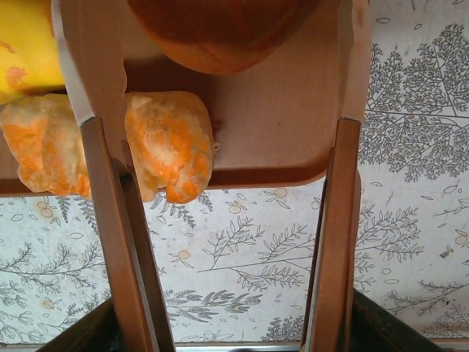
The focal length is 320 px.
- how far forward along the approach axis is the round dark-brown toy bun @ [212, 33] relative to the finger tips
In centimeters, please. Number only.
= 10.3
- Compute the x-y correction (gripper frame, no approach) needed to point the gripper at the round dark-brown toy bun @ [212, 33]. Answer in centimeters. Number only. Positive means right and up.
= -1.0, 7.4
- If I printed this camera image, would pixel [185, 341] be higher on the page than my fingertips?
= no
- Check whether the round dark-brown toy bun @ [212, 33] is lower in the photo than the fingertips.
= no
